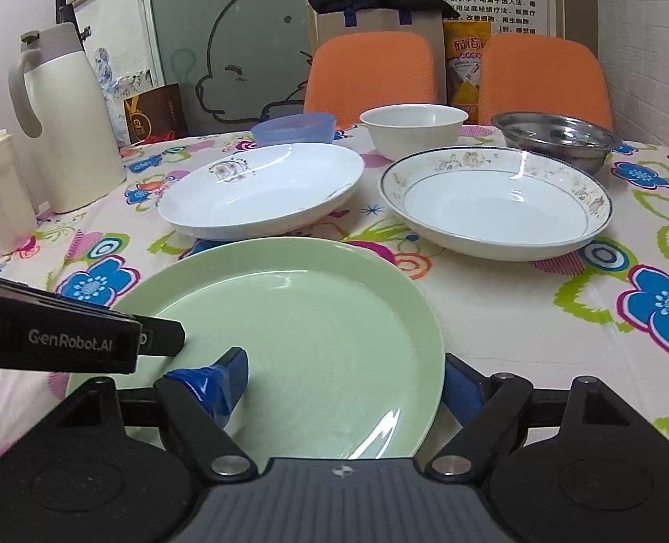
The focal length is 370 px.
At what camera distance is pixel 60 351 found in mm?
103

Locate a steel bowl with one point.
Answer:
(554,137)

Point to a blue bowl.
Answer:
(293, 127)

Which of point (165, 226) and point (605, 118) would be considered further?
point (605, 118)

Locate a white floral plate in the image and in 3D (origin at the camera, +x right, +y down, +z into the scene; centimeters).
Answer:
(263, 191), at (-6.9, -7.8, 35.6)

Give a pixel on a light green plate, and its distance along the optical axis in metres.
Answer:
(304, 337), 0.167 metres

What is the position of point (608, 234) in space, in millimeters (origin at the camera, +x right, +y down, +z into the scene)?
(206, -27, 230)

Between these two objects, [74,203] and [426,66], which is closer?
[74,203]

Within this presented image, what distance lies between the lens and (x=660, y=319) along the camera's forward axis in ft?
0.511

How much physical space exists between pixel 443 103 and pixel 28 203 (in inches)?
43.80

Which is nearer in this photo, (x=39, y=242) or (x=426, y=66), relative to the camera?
(x=39, y=242)

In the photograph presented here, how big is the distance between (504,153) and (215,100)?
1598 mm

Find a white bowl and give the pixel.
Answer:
[412,127]

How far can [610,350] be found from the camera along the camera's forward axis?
149 mm

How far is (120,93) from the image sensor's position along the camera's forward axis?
1.668 m

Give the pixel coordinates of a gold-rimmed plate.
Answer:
(496, 200)

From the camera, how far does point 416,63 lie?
0.801m

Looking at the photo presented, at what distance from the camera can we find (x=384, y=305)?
6.71 inches

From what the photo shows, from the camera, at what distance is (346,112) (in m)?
0.906

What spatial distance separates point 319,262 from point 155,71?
188.9 centimetres

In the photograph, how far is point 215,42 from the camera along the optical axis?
1.391 m

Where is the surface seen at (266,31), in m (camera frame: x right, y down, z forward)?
(-0.287, -0.985, 1.316)

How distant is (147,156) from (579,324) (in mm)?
639
